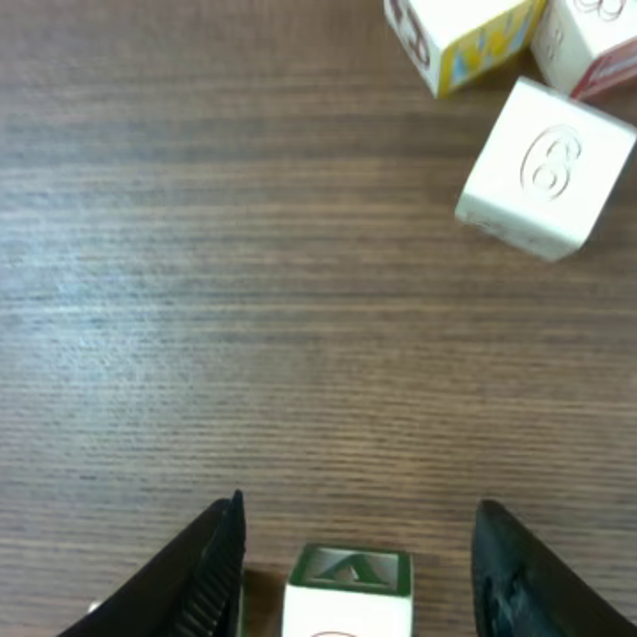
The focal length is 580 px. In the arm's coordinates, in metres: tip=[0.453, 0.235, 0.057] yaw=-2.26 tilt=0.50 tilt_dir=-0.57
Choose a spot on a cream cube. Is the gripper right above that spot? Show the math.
Cream cube: pixel (604, 41)
Going straight down, the gripper lands at: (373, 458)
Gap right in the picture ~ 0.055 m
Gap up in the picture ~ 0.101 m
Picture right, in the arm's axes = (cos(yaw), sin(yaw)) = (cos(-2.26), sin(-2.26)) = (-0.636, -0.772)
Picture up, in the arm's axes = (-sin(yaw), cos(yaw)) = (0.772, -0.636)
Move = gap right * picture right + gap up * picture up = 0.055 * (-0.636, -0.772) + 0.101 * (0.772, -0.636) = (0.043, -0.107) m
Target = tip + move = (0.453, 0.235) + (0.043, -0.107) = (0.496, 0.128) m
Length of the move = sqrt(0.043**2 + (-0.107)**2) = 0.115 m
Lined up (within 0.02 m)? 0.115 >= 0.02, so no
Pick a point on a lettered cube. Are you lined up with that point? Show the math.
Lettered cube: pixel (459, 34)
Going straight down, the gripper lands at: (373, 458)
Gap right in the picture ~ 0.022 m
Gap up in the picture ~ 0.105 m
Picture right, in the arm's axes = (cos(yaw), sin(yaw)) = (cos(-2.26), sin(-2.26)) = (-0.636, -0.772)
Picture up, in the arm's axes = (-sin(yaw), cos(yaw)) = (0.772, -0.636)
Move = gap right * picture right + gap up * picture up = 0.022 * (-0.636, -0.772) + 0.105 * (0.772, -0.636) = (0.067, -0.084) m
Target = tip + move = (0.453, 0.235) + (0.067, -0.084) = (0.520, 0.151) m
Length of the move = sqrt(0.067**2 + (-0.084)**2) = 0.107 m
Lined up (within 0.02 m)? 0.107 >= 0.02, so no
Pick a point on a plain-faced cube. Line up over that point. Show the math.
Plain-faced cube: pixel (558, 147)
Going straight down, the gripper lands at: (373, 458)
Gap right in the picture ~ 0.044 m
Gap up in the picture ~ 0.076 m
Picture right, in the arm's axes = (cos(yaw), sin(yaw)) = (cos(-2.26), sin(-2.26)) = (-0.636, -0.772)
Picture up, in the arm's axes = (-sin(yaw), cos(yaw)) = (0.772, -0.636)
Move = gap right * picture right + gap up * picture up = 0.044 * (-0.636, -0.772) + 0.076 * (0.772, -0.636) = (0.031, -0.082) m
Target = tip + move = (0.453, 0.235) + (0.031, -0.082) = (0.484, 0.153) m
Length of the move = sqrt(0.031**2 + (-0.082)**2) = 0.088 m
Lined up already (within 0.02 m)? 0.088 >= 0.02, so no
